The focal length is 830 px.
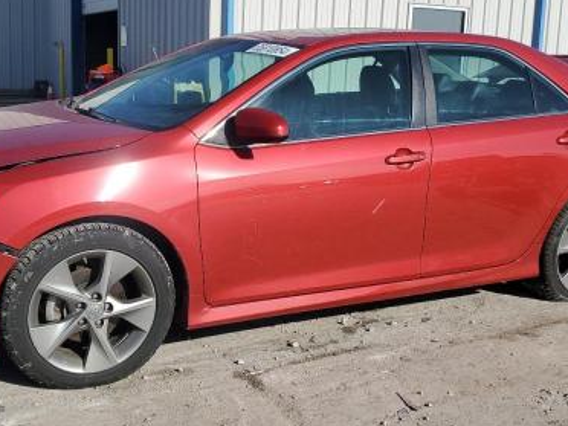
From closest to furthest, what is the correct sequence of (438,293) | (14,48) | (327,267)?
1. (327,267)
2. (438,293)
3. (14,48)

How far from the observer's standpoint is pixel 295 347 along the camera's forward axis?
4.06 metres

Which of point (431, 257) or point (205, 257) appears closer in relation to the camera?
point (205, 257)

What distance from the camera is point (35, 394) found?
134 inches

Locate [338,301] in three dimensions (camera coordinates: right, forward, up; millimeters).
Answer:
(265, 4070, -435)

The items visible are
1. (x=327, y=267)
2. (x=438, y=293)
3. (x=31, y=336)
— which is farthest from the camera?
(x=438, y=293)

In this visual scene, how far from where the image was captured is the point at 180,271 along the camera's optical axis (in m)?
3.65

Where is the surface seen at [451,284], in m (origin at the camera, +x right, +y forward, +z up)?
(0.89, 4.45, -0.38)

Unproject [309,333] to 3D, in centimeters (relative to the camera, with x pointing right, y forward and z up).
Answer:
(13, 425, -62)

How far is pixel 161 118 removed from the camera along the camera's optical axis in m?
3.90

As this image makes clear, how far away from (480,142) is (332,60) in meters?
0.89

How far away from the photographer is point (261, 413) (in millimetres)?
3370

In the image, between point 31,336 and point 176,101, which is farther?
point 176,101

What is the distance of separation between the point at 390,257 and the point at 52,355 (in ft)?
5.62

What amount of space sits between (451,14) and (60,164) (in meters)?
10.7

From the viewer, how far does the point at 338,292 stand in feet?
13.3

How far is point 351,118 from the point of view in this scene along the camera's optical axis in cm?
409

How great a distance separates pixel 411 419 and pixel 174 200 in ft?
4.39

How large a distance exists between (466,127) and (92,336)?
2199mm

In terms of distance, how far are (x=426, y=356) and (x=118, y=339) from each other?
149 centimetres

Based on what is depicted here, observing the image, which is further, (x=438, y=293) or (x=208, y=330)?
(x=438, y=293)

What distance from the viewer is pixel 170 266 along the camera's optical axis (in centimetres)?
366

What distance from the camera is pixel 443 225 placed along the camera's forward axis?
426 centimetres
